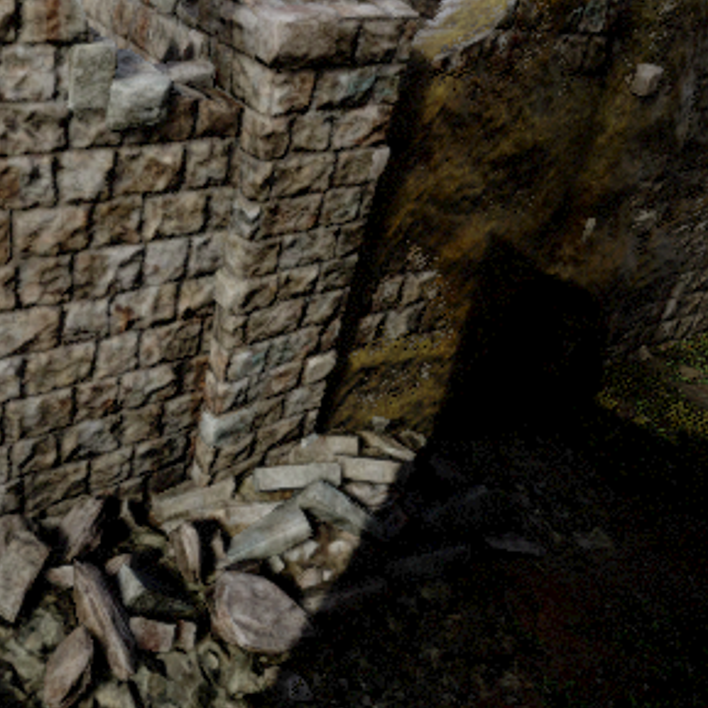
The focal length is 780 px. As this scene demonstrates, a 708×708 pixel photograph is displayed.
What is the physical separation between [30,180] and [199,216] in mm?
1470

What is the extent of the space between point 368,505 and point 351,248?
2.74 meters

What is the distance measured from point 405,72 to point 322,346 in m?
2.68

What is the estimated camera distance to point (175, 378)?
276 inches

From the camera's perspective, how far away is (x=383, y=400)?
29.9ft

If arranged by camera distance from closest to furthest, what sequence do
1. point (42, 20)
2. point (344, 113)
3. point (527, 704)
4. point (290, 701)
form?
1. point (42, 20)
2. point (344, 113)
3. point (290, 701)
4. point (527, 704)

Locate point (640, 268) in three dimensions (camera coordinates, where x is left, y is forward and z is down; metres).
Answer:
(-3.82, 11.41, -1.25)

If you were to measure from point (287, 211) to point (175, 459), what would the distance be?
2.76m

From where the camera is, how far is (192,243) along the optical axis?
6.28 metres

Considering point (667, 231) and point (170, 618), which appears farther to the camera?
point (667, 231)

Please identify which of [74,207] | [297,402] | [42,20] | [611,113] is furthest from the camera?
[611,113]

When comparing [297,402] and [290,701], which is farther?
[297,402]

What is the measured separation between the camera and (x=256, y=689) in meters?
6.73

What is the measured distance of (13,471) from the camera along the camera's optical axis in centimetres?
646

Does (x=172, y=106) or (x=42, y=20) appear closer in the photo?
(x=42, y=20)

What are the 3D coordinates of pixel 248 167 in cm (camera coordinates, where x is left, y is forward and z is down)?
(83, 598, -146)

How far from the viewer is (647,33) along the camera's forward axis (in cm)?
827

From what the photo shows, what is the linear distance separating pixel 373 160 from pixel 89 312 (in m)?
2.68

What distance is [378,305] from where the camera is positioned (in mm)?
8252

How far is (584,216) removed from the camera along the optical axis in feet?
30.9

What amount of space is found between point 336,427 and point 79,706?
385 cm

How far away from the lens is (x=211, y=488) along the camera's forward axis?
7800 mm

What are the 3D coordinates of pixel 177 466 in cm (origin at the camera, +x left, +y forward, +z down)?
(172, 770, 106)
